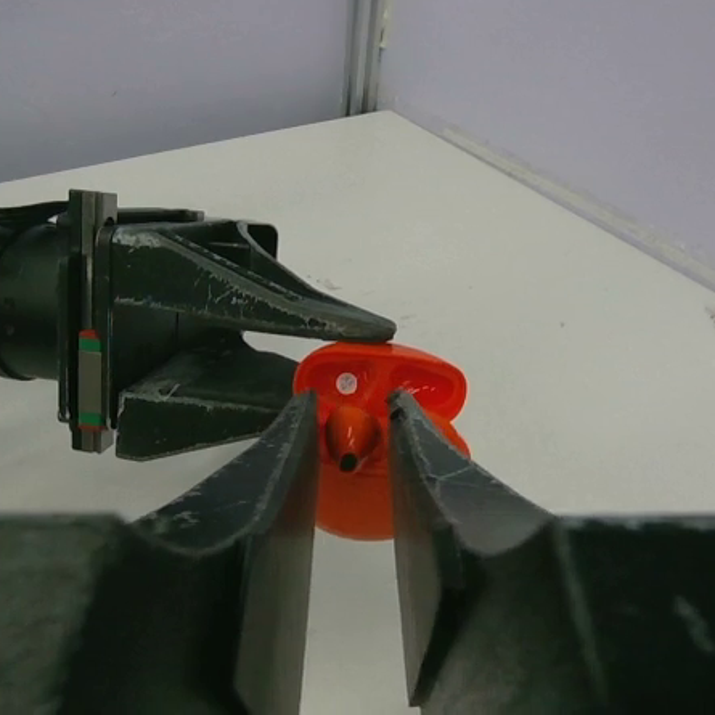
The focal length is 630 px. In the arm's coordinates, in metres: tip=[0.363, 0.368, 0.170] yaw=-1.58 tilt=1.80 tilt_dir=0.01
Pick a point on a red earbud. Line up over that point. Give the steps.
Red earbud: pixel (351, 428)
Going straight down, the gripper lands at: (347, 443)
Offset right in the picture ~ 0.001 m
Offset up in the picture ~ 0.004 m
Picture right, in the arm's axes = (cos(yaw), sin(yaw)) = (cos(-1.58), sin(-1.58)) = (-0.009, -1.000)
Picture up, in the arm's axes = (-sin(yaw), cos(yaw)) = (1.000, -0.009)
Move = offset right * picture right + offset up * picture up = 0.001 * (-0.009, -1.000) + 0.004 * (1.000, -0.009) = (0.004, -0.001) m
Target = tip + move = (0.363, 0.368) + (0.004, -0.001) = (0.367, 0.367) m
Distance to move = sqrt(0.004**2 + (-0.001)**2) = 0.004 m
Already lined up (within 0.02 m)? 0.004 < 0.02, so yes
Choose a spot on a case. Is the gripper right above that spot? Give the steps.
Case: pixel (402, 375)
Going straight down, the gripper lands at: (347, 443)
Offset right in the picture ~ 0.014 m
Offset up in the picture ~ 0.019 m
Picture right, in the arm's axes = (cos(yaw), sin(yaw)) = (cos(-1.58), sin(-1.58)) = (-0.009, -1.000)
Picture up, in the arm's axes = (-sin(yaw), cos(yaw)) = (1.000, -0.009)
Move = offset right * picture right + offset up * picture up = 0.014 * (-0.009, -1.000) + 0.019 * (1.000, -0.009) = (0.019, -0.014) m
Target = tip + move = (0.363, 0.368) + (0.019, -0.014) = (0.382, 0.354) m
Distance to move = sqrt(0.019**2 + (-0.014)**2) = 0.024 m
Lined up (within 0.02 m)? 0.024 >= 0.02, so no
